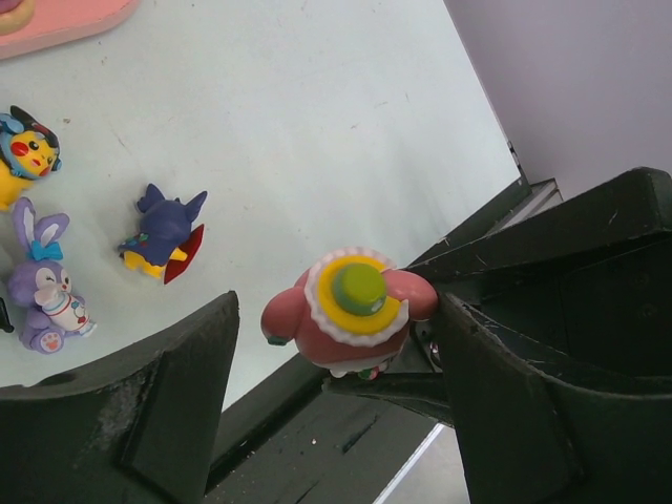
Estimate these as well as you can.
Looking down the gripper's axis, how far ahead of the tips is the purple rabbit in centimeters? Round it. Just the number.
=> 6
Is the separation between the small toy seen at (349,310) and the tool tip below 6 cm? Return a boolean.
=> true
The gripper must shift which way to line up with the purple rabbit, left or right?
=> left
